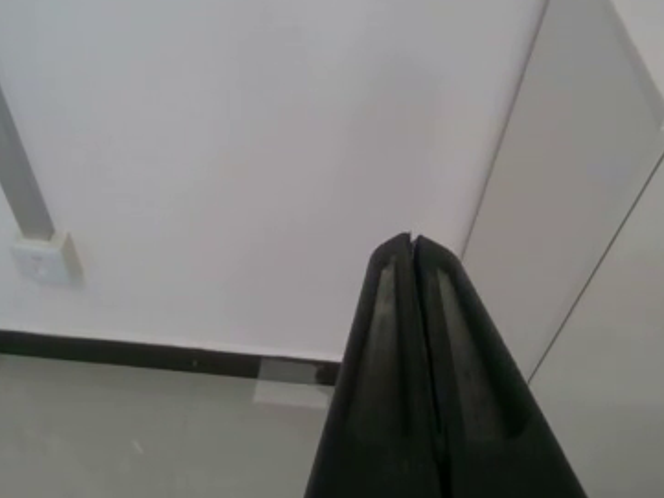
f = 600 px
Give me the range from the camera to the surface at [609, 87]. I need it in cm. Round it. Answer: approx. 33 cm
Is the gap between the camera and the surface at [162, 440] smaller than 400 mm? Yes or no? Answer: no
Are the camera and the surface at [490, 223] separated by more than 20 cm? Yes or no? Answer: yes
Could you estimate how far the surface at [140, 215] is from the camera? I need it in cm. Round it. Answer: approx. 67 cm
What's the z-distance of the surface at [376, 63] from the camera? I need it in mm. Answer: approx. 518 mm
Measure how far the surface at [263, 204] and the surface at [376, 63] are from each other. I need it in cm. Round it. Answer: approx. 20 cm
